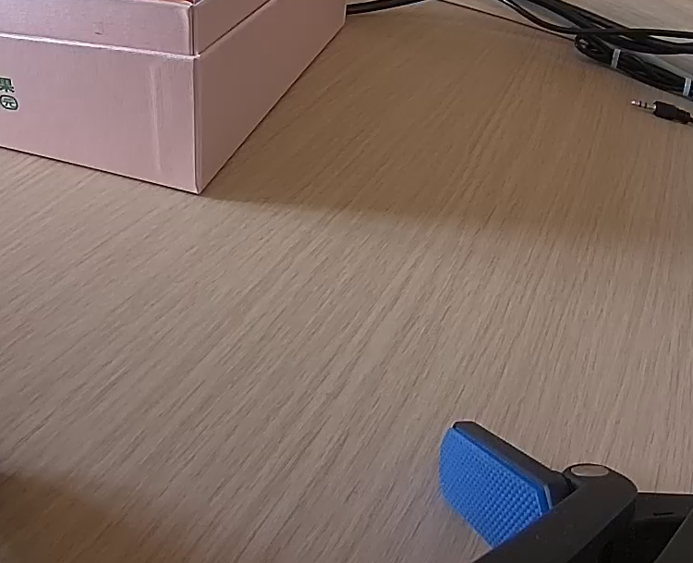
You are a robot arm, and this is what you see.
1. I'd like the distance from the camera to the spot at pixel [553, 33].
The spot at pixel [553, 33] sits about 40.3 cm away.
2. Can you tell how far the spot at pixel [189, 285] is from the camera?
19.2 cm.
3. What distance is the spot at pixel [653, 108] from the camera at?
Somewhere near 33.6 cm.
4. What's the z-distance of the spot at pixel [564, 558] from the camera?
That's 6.9 cm.
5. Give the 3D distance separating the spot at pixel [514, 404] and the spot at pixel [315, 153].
Just about 12.6 cm.
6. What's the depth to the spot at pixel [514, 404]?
The spot at pixel [514, 404] sits about 17.4 cm away.
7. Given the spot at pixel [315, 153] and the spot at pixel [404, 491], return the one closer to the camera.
Closer: the spot at pixel [404, 491]
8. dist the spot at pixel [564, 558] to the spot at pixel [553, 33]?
Close to 39.6 cm.
